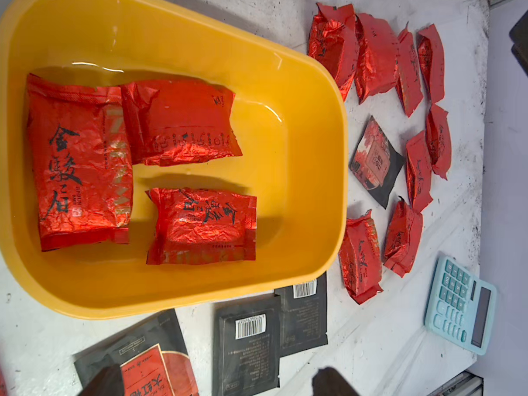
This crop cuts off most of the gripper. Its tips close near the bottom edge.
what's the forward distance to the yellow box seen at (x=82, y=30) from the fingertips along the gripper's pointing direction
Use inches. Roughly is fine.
5 inches.
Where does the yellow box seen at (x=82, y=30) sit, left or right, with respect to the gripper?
Going by the photo, left.
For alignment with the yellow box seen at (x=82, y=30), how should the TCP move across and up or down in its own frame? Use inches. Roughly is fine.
Shift 3 inches to the left and 4 inches up.
